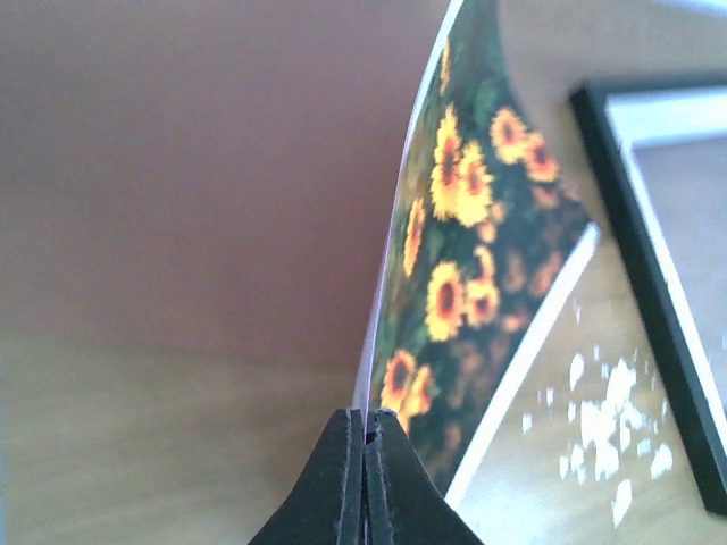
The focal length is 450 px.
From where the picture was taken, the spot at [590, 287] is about 42.6cm away.
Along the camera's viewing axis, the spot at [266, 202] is 31.9cm out.
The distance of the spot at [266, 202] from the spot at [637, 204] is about 36.7cm.
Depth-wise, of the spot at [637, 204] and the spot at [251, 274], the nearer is the spot at [251, 274].
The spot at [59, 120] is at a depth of 27.9cm.
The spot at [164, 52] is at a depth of 31.2cm.
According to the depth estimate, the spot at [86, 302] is 26.5cm from the camera.
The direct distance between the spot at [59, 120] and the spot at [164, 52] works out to 8.6cm.
